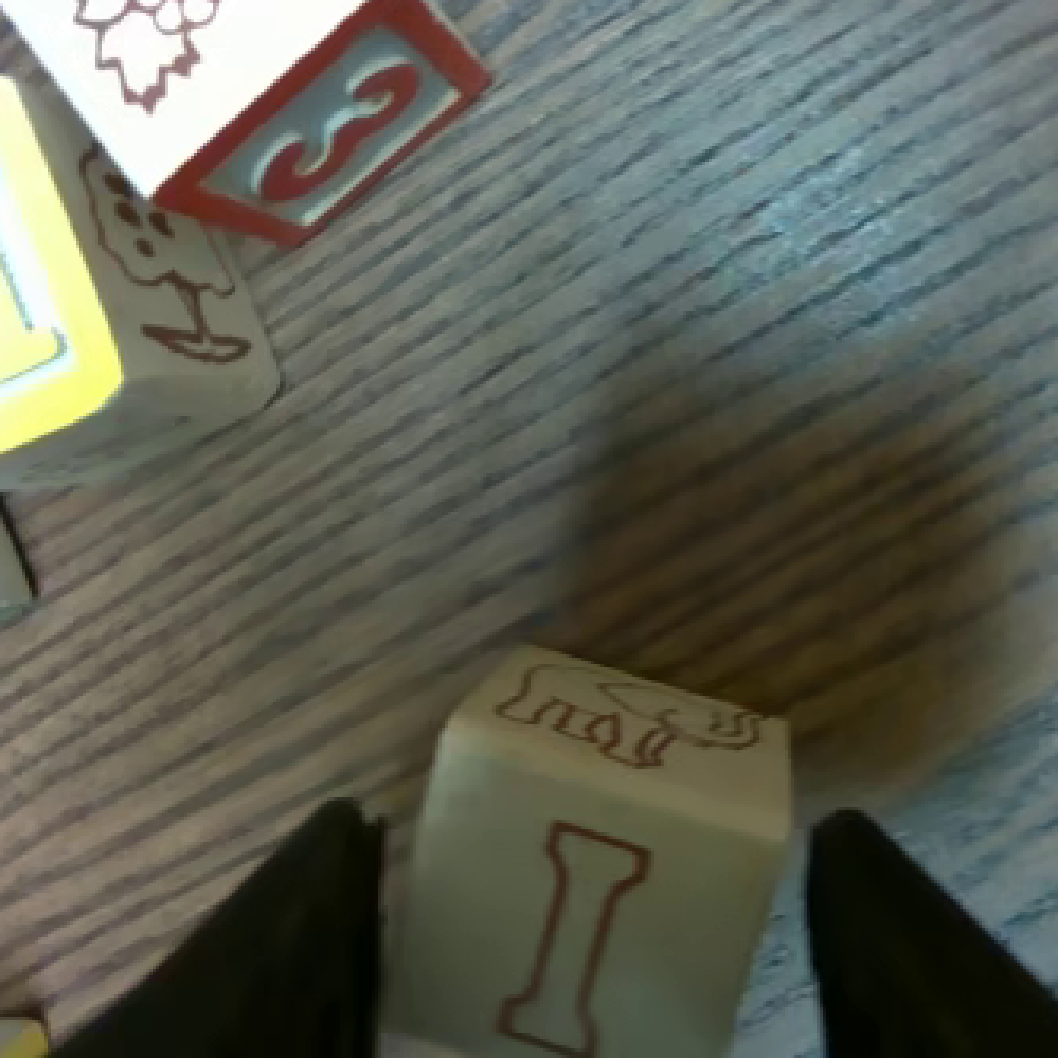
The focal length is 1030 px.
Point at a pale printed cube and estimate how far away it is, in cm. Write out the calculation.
Location: (608, 814)
Edges: (420, 830), (764, 920)
Span in pixels = sqrt((764 - 420)**2 + (920 - 830)**2) = 356 px
Real span ~ 2.8 cm
Distance from the camera = focal length * real span / span in pixels = 1030 * 2.8 / 356 = 8.1 cm
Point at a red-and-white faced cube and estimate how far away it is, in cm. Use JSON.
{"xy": [262, 61], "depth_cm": 8.7}
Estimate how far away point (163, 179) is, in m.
0.09
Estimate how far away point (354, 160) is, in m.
0.11
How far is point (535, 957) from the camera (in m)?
0.08
